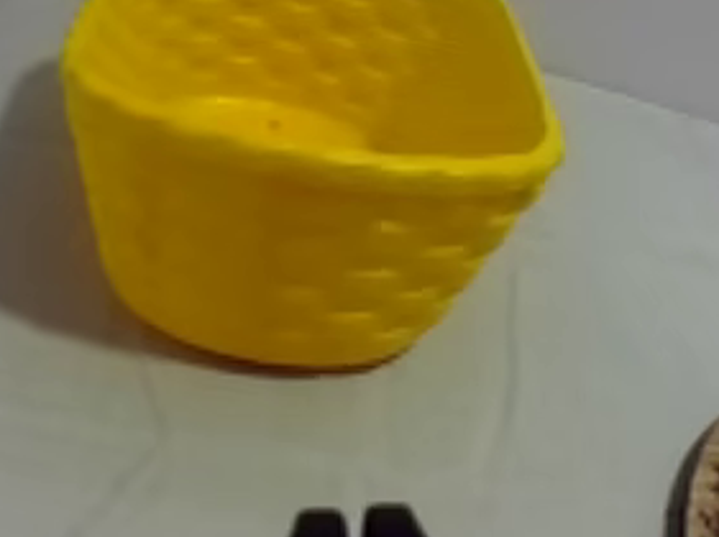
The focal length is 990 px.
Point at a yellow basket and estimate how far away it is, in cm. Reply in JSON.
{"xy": [254, 216], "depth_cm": 33.3}
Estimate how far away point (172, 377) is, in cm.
39.1
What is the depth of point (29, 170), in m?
0.47
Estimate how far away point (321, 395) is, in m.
0.41
